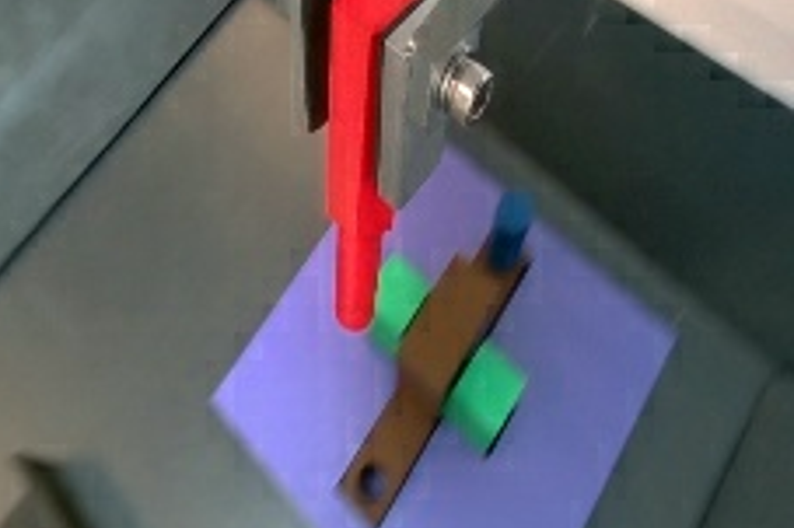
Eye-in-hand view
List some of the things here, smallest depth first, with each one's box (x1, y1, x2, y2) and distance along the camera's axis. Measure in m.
- brown bracket: [339, 245, 528, 528], 0.309 m
- green cylinder: [371, 255, 528, 455], 0.319 m
- blue peg: [486, 192, 535, 269], 0.335 m

